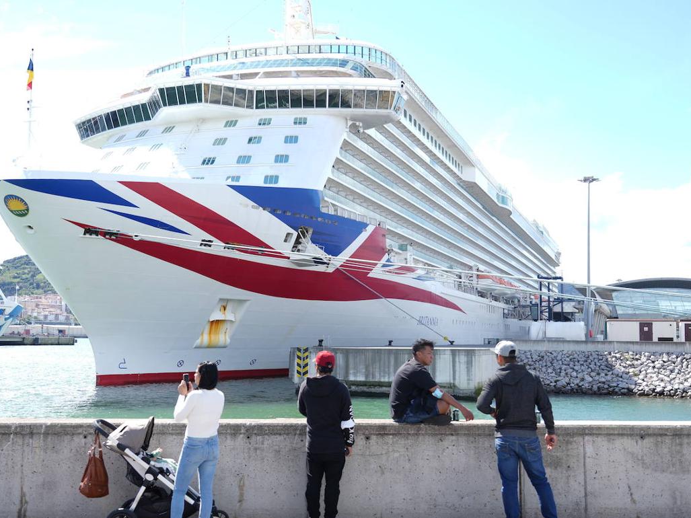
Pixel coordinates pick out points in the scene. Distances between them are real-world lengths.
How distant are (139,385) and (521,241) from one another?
40.4 metres

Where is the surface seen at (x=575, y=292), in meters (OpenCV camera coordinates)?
(22.47, 3.25, 63.36)

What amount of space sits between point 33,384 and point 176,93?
1242 centimetres

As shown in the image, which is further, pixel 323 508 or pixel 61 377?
pixel 61 377

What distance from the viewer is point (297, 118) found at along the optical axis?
69.8ft

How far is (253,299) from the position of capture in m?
18.0

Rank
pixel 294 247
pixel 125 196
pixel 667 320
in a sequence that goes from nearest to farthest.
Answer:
pixel 125 196, pixel 294 247, pixel 667 320

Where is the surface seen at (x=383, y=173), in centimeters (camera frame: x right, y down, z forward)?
(158, -359, 2695)

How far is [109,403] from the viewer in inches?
637

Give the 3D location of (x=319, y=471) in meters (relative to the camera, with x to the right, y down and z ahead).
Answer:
(-0.19, 1.57, 4.70)

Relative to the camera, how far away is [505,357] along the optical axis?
4815mm

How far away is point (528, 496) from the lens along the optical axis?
5.22 meters

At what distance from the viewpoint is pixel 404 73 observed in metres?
31.8

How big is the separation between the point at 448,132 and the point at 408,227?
9.22 metres

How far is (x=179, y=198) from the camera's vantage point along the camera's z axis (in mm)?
15816

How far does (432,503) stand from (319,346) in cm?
1510

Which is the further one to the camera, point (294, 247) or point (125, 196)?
point (294, 247)

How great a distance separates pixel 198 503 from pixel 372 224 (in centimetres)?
1841

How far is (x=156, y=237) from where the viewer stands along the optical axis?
15.7 metres

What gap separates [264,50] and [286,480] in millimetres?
25675

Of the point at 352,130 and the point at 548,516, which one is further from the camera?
the point at 352,130

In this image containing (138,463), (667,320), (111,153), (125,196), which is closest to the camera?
(138,463)

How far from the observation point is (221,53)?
1151 inches
